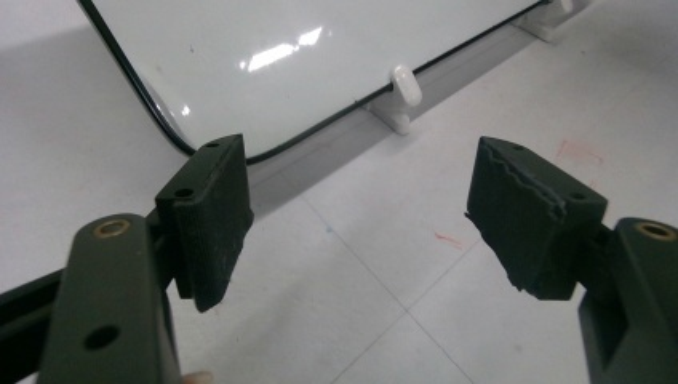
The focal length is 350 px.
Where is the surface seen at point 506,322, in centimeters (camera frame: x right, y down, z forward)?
(7.1, 5.6, 14.8)

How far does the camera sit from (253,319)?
0.14 m

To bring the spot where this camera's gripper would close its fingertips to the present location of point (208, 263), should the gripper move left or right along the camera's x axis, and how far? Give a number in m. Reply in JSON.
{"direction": "left", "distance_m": 0.035}

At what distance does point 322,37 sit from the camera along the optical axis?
0.530ft

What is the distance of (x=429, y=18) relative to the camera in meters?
0.20

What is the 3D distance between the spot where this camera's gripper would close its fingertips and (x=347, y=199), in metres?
0.07

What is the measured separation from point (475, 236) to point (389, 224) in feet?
0.14

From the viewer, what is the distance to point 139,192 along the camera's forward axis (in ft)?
0.55

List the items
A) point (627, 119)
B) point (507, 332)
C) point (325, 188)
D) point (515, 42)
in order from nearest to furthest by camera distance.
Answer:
1. point (507, 332)
2. point (325, 188)
3. point (627, 119)
4. point (515, 42)

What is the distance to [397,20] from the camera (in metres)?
0.18

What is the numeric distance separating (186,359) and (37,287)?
0.256 ft

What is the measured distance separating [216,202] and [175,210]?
0.037 feet

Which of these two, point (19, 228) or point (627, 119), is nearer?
point (19, 228)

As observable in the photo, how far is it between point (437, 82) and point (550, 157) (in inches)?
3.37

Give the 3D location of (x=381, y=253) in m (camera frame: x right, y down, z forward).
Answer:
(0.019, 0.028, 0.161)

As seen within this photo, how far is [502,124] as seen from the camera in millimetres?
219

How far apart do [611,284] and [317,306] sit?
0.10 meters

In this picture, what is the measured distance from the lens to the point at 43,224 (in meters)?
0.15

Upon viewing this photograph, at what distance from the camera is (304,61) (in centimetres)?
15.7

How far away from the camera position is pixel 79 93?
20.1 cm

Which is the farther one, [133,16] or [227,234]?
[133,16]

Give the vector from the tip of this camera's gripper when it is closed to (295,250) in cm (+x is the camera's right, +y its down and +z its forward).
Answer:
(-2.5, 3.1, 5.0)

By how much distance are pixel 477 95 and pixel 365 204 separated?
0.396ft

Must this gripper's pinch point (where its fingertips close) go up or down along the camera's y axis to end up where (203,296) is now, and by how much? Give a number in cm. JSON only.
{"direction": "down", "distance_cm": 3.0}

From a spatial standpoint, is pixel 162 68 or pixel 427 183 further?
pixel 427 183

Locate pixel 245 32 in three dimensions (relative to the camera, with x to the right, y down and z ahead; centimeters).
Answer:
(-3.9, -6.7, 14.5)

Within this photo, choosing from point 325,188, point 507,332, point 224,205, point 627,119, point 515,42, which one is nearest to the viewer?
point 224,205
